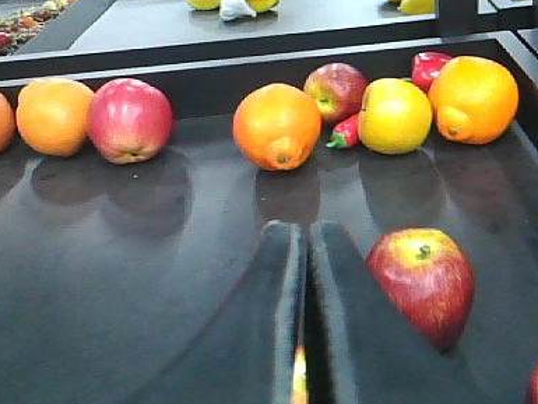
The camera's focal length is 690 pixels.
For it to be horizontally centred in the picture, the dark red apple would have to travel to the right.
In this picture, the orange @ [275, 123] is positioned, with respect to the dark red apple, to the right.
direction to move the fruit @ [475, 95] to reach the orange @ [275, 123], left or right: left
